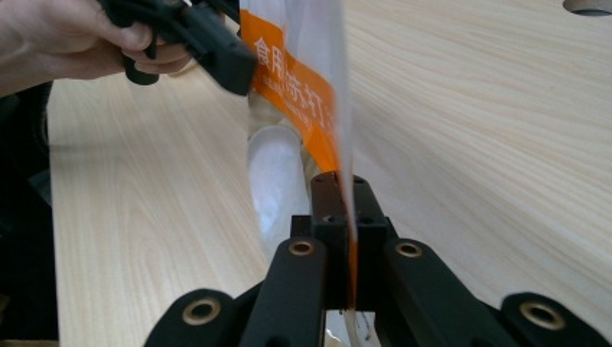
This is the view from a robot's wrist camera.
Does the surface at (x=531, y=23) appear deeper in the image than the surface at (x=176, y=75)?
no
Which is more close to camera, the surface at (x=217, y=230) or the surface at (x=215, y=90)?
the surface at (x=217, y=230)
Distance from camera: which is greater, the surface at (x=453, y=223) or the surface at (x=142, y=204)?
the surface at (x=142, y=204)
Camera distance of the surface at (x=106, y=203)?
around 28.2 cm
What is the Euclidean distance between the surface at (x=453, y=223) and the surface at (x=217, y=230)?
around 16.1 cm
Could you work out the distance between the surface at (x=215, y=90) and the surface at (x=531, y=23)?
around 32.2 cm
